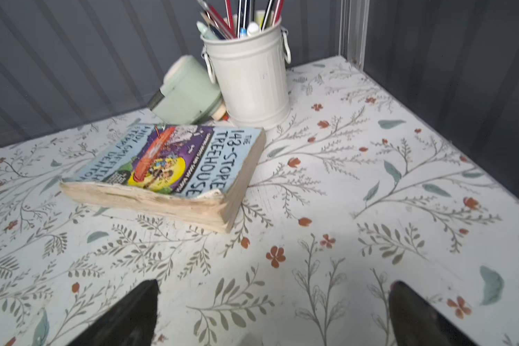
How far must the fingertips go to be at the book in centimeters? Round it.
about 18 cm
